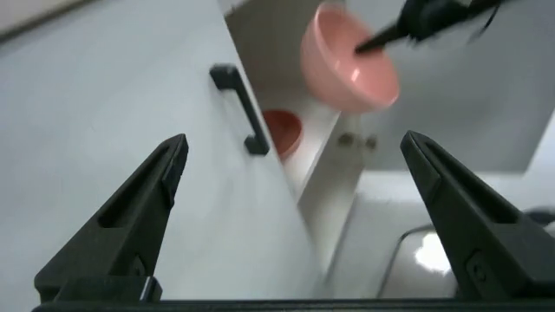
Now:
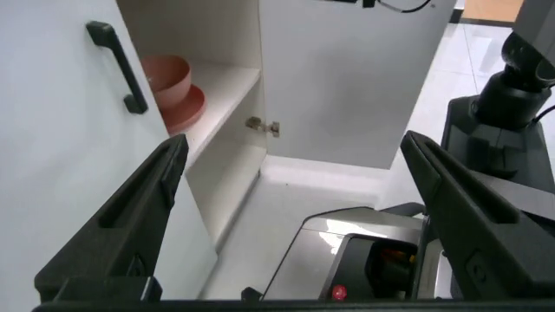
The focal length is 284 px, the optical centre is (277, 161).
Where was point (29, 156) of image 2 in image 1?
[170, 222]
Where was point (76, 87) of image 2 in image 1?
[205, 138]
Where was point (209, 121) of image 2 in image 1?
[310, 147]
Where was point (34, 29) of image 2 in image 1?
[168, 83]
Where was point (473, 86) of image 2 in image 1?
out of view
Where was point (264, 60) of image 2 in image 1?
hidden
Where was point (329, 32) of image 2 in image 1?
hidden
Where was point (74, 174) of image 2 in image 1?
[209, 233]
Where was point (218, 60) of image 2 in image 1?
[303, 81]
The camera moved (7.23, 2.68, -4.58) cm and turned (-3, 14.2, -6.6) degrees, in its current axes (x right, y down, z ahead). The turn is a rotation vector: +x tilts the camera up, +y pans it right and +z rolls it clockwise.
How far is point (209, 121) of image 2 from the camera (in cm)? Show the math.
In image 1: (310, 147)
Lens distortion: small
Without the rotation = (310, 147) rotated by (3, -14.2, 6.6) degrees = (242, 132)
Shift in x = 242 − 209 = 33 px
Pixels from centre = 242 − 277 = -35 px
Depth = (focal length × move right − pixels from centre × move ahead) / shift = (284 × 7.23 − (-35) × (-4.58)) / 33 = (2053.32 − 160.3) / 33 = 1893.02 / 33 = 57.4 cm
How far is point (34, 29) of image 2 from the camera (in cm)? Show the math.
In image 1: (168, 83)
Lens distortion: small
Without the rotation = (168, 83) rotated by (3, -14.2, 6.6) degrees = (87, 36)
Shift in x = 87 − 34 = 53 px
Pixels from centre = 87 − 277 = -190 px
Depth = (focal length × move right − pixels from centre × move ahead) / shift = (284 × 7.23 − (-190) × (-4.58)) / 53 = (2053.32 − 870.2) / 53 = 1183.12 / 53 = 22.3 cm
